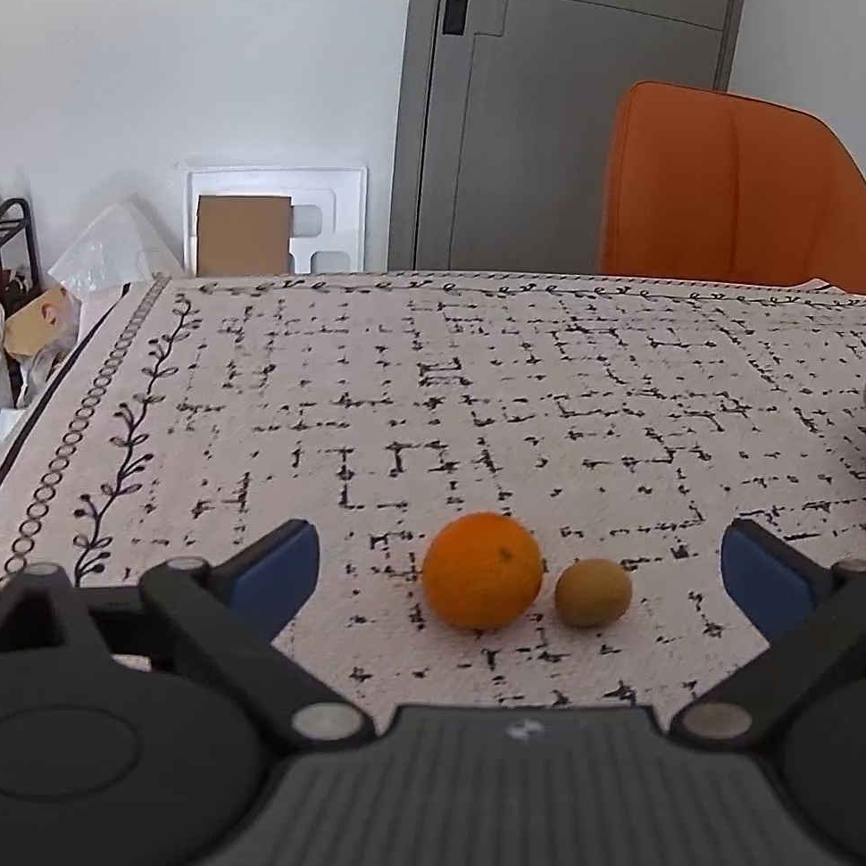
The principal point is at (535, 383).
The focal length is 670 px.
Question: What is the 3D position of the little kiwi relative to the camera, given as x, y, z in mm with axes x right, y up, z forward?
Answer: 24, -79, 225

